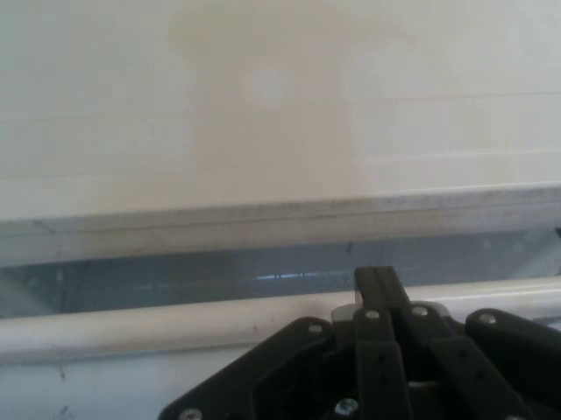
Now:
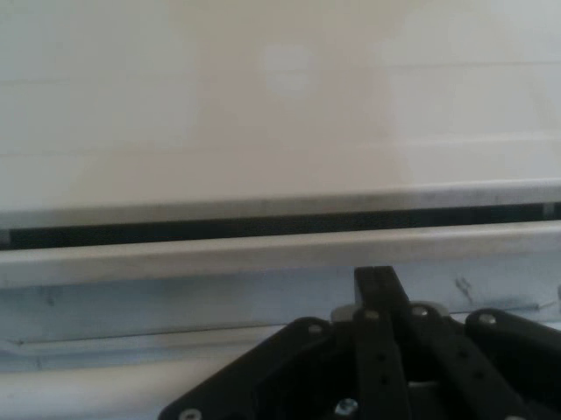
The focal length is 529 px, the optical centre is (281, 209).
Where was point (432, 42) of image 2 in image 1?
[390, 81]
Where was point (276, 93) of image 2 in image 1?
[268, 123]
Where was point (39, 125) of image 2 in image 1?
[84, 152]
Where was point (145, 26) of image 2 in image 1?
[164, 74]
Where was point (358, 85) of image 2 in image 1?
[332, 116]
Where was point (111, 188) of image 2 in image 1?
[141, 199]
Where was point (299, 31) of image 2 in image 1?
[285, 74]
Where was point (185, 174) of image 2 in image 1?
[198, 187]
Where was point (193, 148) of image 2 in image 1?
[203, 167]
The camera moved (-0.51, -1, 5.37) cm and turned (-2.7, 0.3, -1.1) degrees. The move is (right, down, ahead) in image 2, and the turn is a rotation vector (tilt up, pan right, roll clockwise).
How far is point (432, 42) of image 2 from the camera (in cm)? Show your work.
In image 1: (390, 81)
Lens distortion: small
With the camera's turn undone = (390, 81) rotated by (2.7, -0.3, 1.1) degrees = (391, 57)
Disparity in x = 391 - 432 = -41 px
Pixels from centre = 391 - 281 = 110 px
Depth = (focal length · move right - pixels from centre · move ahead) / disparity = (529 · (-0.51) - 110 · 5.37) / (-41) = (-269.79 - 590.7) / (-41) = -860.49 / (-41) = 21.0 cm
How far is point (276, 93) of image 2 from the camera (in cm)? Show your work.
In image 1: (268, 123)
Lens distortion: small
With the camera's turn undone = (268, 123) rotated by (2.7, -0.3, 1.1) degrees = (267, 97)
Disparity in x = 267 - 276 = -9 px, too small to triangulate
Depth by eye ≈ 20.2 cm
